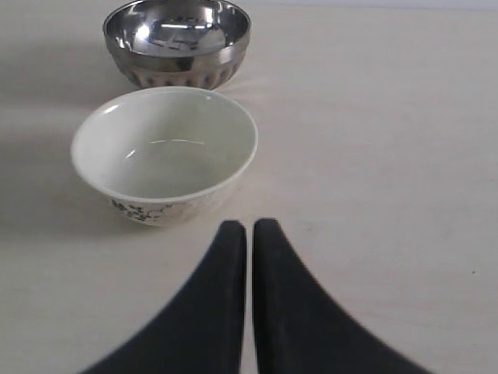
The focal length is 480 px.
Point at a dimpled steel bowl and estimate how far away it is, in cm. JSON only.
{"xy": [177, 37], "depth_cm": 49.1}
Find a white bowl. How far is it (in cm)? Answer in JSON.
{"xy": [164, 153], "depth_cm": 39.2}
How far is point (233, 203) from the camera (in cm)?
36.3
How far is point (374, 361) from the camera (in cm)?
6.2
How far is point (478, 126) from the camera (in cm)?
45.0
